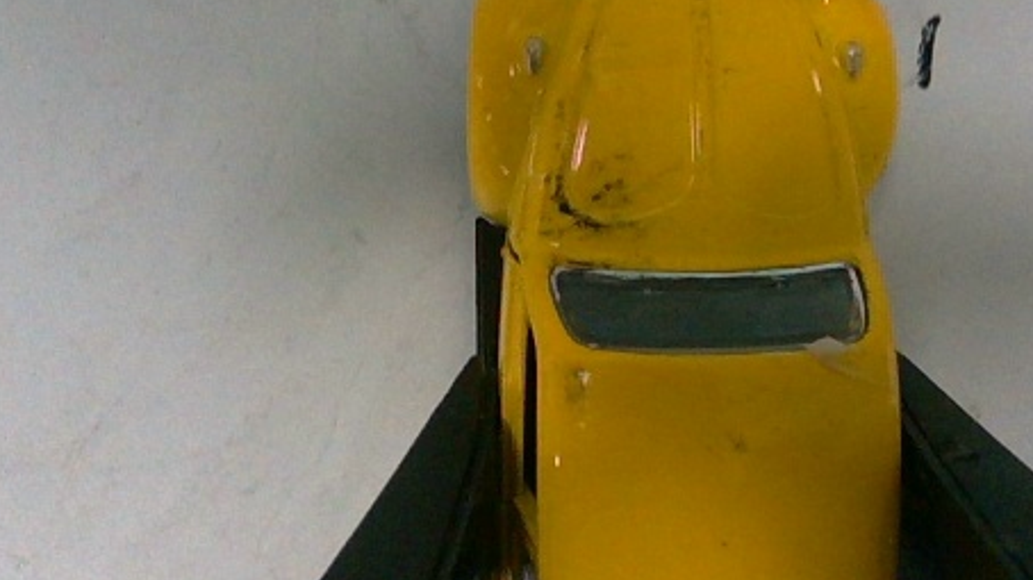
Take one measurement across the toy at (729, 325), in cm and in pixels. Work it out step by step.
Actual span ≈ 3.5 cm
Edges: (500, 327), (887, 324)
Span in the image = √((887 - 500)² + (327 - 324)²) = 387 px
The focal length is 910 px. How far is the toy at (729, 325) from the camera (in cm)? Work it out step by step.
Depth = focal length · actual span / span in the image = 910 · 3.5 / 387 = 8.2 cm
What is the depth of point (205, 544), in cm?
10.7
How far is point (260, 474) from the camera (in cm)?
10.7
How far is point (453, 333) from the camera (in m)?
0.110
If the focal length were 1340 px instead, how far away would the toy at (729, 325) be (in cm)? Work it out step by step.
Depth = focal length · actual span / span in the image = 1340 · 3.5 / 387 = 12.1 cm
